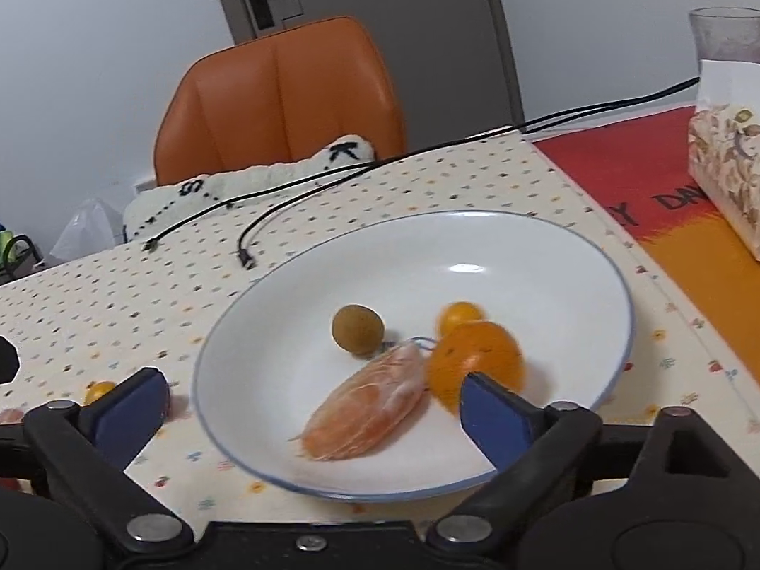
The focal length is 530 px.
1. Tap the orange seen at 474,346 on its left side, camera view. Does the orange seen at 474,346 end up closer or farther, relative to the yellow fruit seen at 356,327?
farther
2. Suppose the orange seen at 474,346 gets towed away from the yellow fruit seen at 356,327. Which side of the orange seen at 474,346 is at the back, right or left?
left
